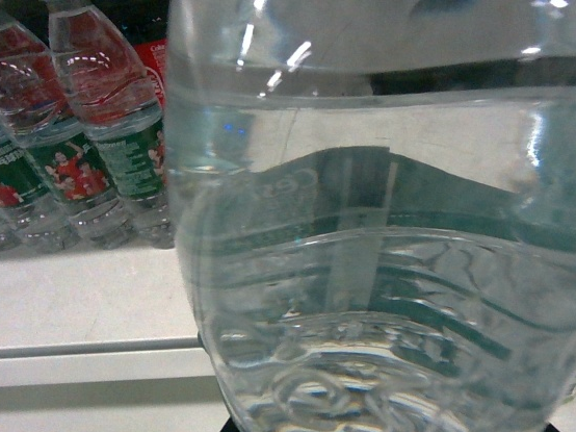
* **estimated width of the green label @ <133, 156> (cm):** 4.5
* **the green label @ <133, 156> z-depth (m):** 0.333
